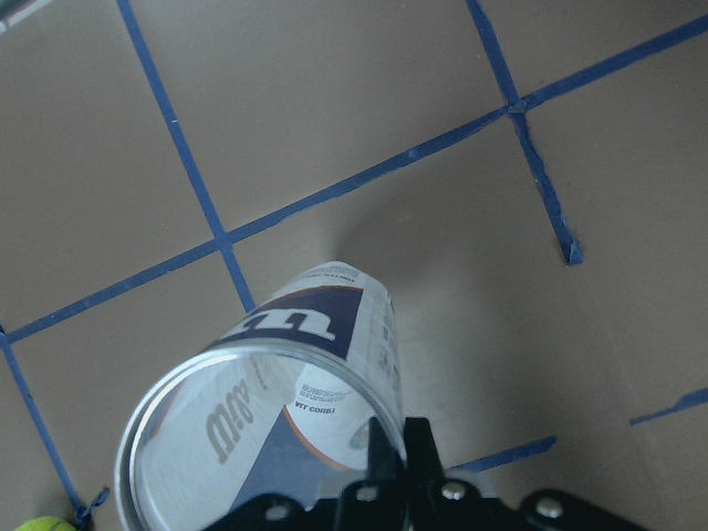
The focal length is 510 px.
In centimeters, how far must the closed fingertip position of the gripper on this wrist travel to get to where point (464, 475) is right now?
26.7

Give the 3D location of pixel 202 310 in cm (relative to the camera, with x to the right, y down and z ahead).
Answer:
(-13.0, 3.8, 42.6)

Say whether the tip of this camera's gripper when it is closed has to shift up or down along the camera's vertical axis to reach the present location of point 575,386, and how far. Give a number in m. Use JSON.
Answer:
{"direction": "down", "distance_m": 0.031}

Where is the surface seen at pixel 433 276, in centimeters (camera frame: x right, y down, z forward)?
(5.6, 0.9, 38.6)

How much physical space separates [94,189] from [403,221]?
0.263 m

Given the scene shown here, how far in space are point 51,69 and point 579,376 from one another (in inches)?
19.23

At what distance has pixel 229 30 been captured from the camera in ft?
1.292

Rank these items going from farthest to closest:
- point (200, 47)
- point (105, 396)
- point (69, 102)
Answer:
point (105, 396) > point (69, 102) > point (200, 47)

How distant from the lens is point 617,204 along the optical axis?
0.356m

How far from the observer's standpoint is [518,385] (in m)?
0.384

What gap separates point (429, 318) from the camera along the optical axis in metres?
0.391

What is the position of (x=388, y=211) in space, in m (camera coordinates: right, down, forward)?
(0.023, -0.040, 0.387)

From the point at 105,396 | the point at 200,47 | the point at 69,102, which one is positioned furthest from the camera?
the point at 105,396

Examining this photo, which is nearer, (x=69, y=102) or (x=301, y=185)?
(x=301, y=185)

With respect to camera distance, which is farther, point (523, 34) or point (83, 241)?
point (83, 241)

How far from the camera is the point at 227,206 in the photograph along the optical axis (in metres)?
0.411

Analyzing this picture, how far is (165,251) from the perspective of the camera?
42.6 centimetres

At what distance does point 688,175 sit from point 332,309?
0.950ft

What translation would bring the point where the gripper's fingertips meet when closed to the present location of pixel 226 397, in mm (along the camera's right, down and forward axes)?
(-63, -7, 38)

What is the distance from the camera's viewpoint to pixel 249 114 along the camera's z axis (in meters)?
0.399

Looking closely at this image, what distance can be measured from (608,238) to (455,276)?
110mm

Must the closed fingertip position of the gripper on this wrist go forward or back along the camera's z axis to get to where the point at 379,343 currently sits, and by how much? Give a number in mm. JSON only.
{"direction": "forward", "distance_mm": 24}

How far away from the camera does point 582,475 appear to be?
1.256ft

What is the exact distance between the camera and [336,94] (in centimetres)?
38.4

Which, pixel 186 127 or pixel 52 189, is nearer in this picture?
pixel 186 127

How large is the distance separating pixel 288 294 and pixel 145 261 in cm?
26.5

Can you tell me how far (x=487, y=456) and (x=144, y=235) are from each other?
33.0 cm
